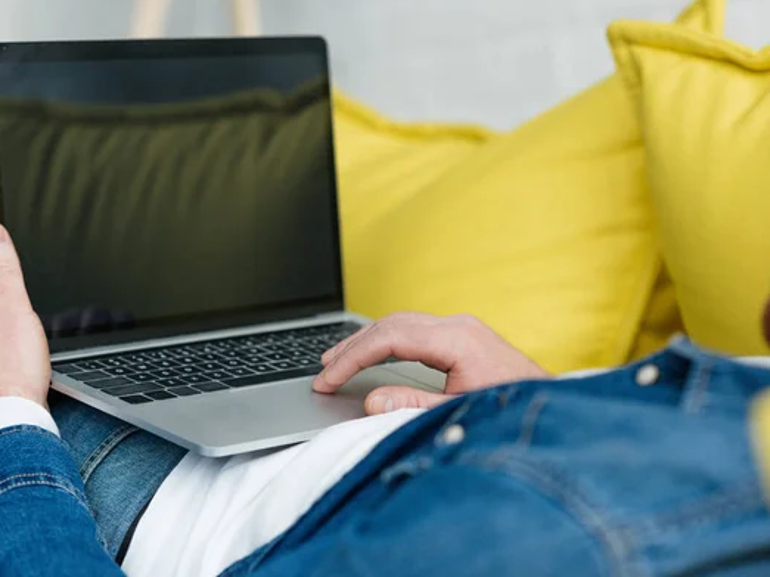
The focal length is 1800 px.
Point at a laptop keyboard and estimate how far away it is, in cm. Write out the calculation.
Position in the image: (207, 365)
Endpoints: (56, 371), (357, 329)
Apparent size = sqrt((357 - 56)**2 + (371 - 329)**2) = 304 px
True size ~ 22.9 cm
Depth = focal length * true size / apparent size = 1800 * 22.9 / 304 = 135.6 cm
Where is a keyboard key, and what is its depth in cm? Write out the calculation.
Position in the image: (272, 377)
Endpoints: (224, 382), (320, 369)
Apparent size = sqrt((320 - 224)**2 + (382 - 369)**2) = 97 px
True size ~ 7.1 cm
Depth = focal length * true size / apparent size = 1800 * 7.1 / 97 = 131.8 cm
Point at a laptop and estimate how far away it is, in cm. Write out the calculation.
Position in the image: (180, 232)
Endpoints: (74, 42), (300, 440)
Apparent size = sqrt((300 - 74)**2 + (440 - 42)**2) = 458 px
True size ~ 36.3 cm
Depth = focal length * true size / apparent size = 1800 * 36.3 / 458 = 142.7 cm
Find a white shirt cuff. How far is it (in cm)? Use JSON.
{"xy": [2, 421], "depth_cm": 120.7}
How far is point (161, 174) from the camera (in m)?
1.435
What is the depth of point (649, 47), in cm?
141.0
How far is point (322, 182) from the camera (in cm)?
151.6
